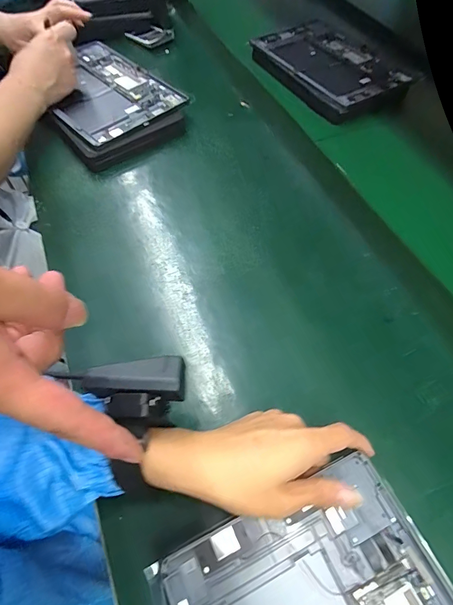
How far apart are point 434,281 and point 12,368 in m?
0.393

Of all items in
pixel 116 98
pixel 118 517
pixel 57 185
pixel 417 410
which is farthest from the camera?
pixel 116 98

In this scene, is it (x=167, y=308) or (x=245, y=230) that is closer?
(x=167, y=308)

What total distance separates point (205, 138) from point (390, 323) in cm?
36.5

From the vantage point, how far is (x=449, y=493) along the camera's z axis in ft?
0.948

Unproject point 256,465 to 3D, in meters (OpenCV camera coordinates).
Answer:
(0.019, 0.105, 0.235)

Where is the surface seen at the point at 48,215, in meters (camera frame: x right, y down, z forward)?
(-0.224, -0.109, 0.458)

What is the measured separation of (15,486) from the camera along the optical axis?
0.736ft

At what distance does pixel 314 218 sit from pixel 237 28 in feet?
3.538

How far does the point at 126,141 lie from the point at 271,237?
25.1 centimetres

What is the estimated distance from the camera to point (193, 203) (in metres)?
0.463

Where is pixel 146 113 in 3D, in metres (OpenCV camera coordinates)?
(-0.115, -0.274, 0.526)

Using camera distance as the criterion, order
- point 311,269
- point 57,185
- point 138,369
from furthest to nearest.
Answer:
point 57,185 > point 311,269 > point 138,369

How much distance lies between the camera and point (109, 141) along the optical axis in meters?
0.491

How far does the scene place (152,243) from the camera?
16.85 inches

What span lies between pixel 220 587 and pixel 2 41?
89.4cm

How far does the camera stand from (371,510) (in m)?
0.259

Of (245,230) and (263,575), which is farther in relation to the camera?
(245,230)

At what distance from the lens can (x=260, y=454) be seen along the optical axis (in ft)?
0.784

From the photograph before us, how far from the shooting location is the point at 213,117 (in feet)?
1.809

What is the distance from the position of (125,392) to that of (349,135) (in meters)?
0.490

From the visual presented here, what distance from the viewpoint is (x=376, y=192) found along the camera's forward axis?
509mm

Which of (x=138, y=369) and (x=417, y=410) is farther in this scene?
(x=417, y=410)
